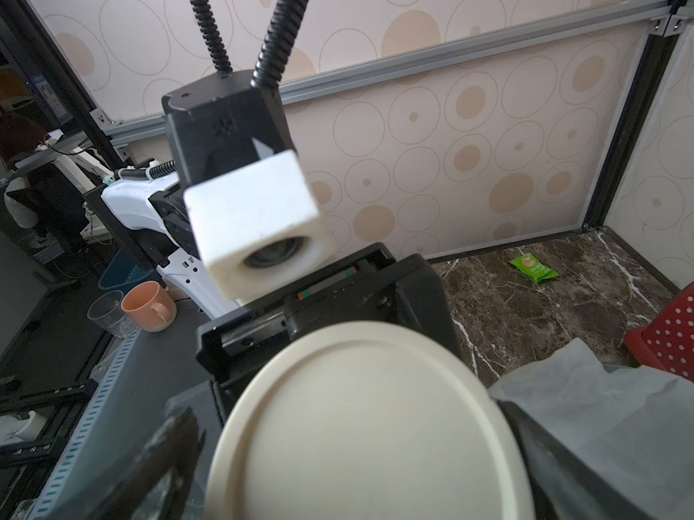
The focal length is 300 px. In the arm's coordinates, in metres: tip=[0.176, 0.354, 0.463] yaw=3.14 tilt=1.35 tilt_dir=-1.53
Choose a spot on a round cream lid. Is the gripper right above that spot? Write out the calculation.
Round cream lid: at (365, 428)
Where the gripper would land: (346, 420)
Offset right in the image ≈ 0.007 m
Offset up in the image ≈ -0.009 m
Image right, in the arm's axes = (cos(yaw), sin(yaw)) = (cos(3.14), sin(3.14)) = (-1.000, 0.002)
Image up, in the arm's axes = (-sin(yaw), cos(yaw)) = (-0.002, -1.000)
Move = offset right × image right + offset up × image up = 0.007 × (-1.000, 0.002) + (-0.009) × (-0.002, -1.000) = (-0.007, 0.009) m
New position = tip + move = (0.176, 0.354) + (-0.007, 0.009) = (0.169, 0.363) m
Length of the move = √((-0.007)² + 0.009²) = 0.011 m
Lined up (within 0.02 m)? 0.011 < 0.02, so yes
